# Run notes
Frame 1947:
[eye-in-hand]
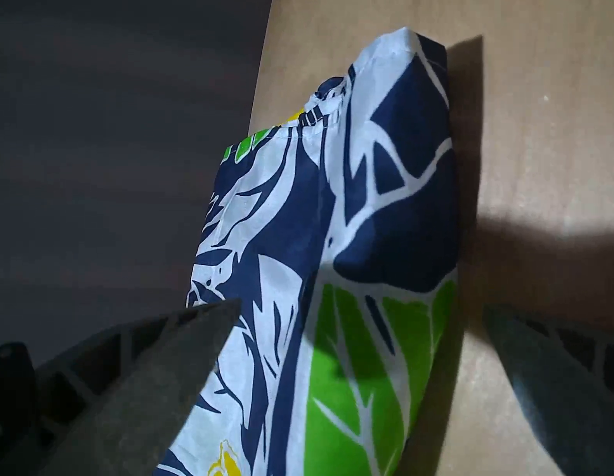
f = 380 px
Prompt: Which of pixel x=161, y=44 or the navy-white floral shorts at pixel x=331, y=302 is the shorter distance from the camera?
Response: The navy-white floral shorts at pixel x=331, y=302.

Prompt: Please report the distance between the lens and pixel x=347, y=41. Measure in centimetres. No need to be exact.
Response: 20 cm, roughly.

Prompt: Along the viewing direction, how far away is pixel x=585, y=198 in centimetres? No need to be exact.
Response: It's roughly 9 cm from the lens.

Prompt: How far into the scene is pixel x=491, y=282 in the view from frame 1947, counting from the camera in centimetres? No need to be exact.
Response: Roughly 11 cm.

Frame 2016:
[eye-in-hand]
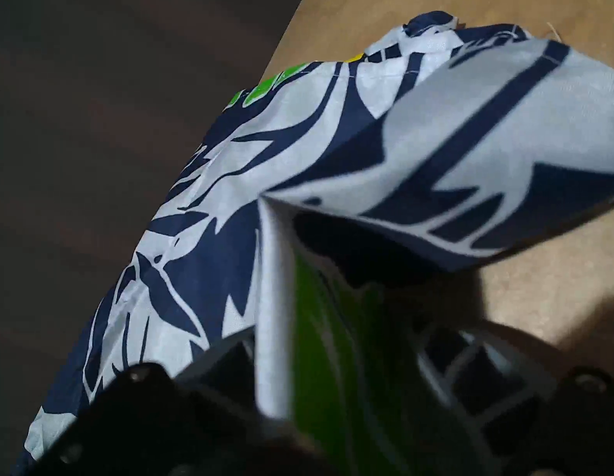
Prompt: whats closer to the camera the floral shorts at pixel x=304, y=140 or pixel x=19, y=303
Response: The closer one is the floral shorts at pixel x=304, y=140.

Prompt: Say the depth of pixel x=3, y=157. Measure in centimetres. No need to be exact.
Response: Maybe 63 cm.

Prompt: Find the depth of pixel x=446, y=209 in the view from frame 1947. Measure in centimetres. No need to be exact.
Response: That's 11 cm.

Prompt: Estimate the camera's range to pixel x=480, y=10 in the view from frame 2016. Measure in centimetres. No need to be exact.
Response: About 12 cm from the camera.

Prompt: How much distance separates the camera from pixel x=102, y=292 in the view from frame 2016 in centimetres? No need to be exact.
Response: About 81 cm from the camera.

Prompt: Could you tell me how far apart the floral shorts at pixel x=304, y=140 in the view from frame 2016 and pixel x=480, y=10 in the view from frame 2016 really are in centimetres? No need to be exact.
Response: It comes to 8 cm.

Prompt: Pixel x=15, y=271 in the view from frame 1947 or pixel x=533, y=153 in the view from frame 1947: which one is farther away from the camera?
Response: The farther one is pixel x=15, y=271 in the view from frame 1947.

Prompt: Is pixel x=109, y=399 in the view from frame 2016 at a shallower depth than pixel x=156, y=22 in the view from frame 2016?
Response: Yes.

